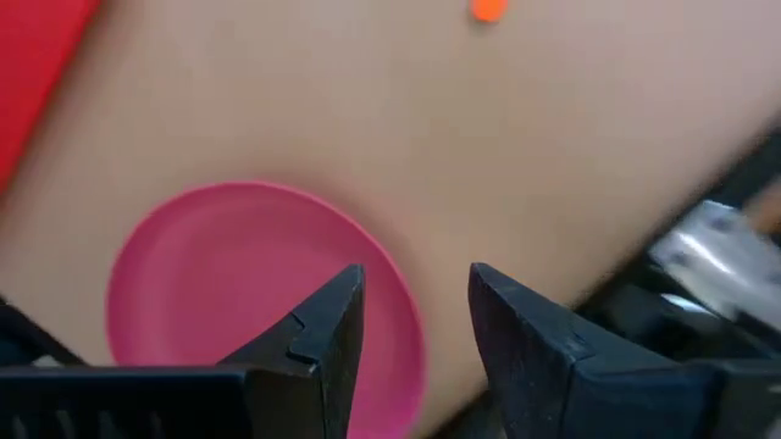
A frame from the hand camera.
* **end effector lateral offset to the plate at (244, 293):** left 130 mm
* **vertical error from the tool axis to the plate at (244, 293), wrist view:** down 117 mm
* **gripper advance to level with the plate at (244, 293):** 191 mm
